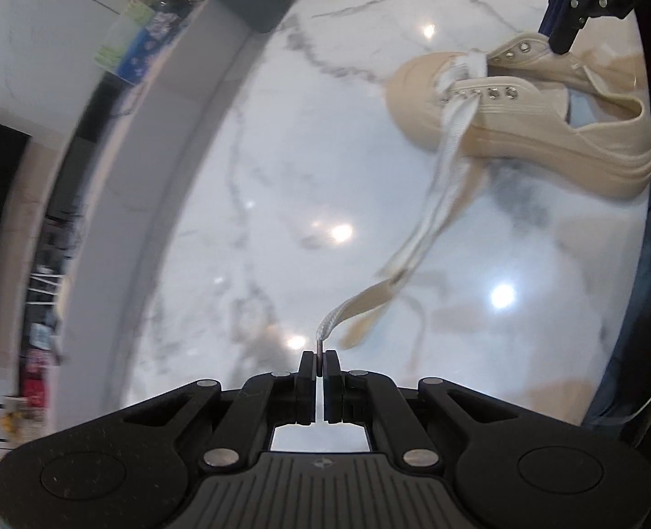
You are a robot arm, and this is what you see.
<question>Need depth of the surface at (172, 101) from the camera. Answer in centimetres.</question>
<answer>124.3 centimetres.</answer>
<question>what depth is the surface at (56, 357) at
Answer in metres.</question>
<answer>1.157 metres.</answer>
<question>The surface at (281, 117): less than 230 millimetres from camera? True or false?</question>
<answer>False.</answer>
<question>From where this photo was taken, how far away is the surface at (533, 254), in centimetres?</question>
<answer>23.2 centimetres.</answer>
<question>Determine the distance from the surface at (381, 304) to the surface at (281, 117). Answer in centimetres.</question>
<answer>29.4 centimetres.</answer>
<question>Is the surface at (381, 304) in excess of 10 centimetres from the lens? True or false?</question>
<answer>True.</answer>
